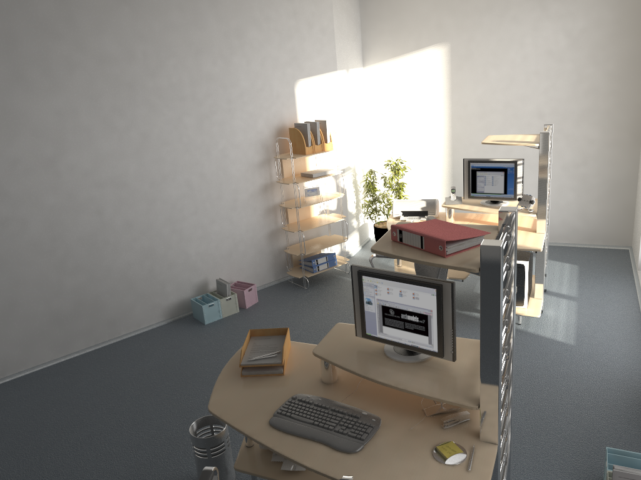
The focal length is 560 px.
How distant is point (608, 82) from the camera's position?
569cm

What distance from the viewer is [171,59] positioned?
4.86m

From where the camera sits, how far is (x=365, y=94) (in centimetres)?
680

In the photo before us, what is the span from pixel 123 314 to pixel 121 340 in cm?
24

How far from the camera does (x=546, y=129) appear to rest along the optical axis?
15.7 feet

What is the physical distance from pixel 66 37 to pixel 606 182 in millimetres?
5419

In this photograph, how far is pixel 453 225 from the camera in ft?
7.84

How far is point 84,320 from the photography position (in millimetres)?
4816

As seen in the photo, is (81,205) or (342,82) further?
(342,82)

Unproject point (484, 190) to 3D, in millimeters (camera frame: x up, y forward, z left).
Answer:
(444, 4954, -1461)

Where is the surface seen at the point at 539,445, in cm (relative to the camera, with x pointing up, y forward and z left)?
(-120, 324, -128)

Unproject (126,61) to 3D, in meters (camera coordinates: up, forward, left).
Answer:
(1.49, 4.63, 1.62)

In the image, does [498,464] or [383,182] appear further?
[383,182]

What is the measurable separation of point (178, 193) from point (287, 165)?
120 cm

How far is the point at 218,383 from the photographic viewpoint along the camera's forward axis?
2817 mm

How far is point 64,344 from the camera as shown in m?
4.75

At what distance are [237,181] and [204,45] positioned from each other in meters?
1.30

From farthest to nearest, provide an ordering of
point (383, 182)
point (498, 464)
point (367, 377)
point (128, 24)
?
point (383, 182) → point (128, 24) → point (367, 377) → point (498, 464)

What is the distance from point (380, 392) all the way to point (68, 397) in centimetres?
272

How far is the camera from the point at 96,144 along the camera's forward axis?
15.1 ft

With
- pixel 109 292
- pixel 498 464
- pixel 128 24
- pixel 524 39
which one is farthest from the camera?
pixel 524 39

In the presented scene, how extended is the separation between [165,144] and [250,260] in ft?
4.91

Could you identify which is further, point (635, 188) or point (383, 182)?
point (383, 182)
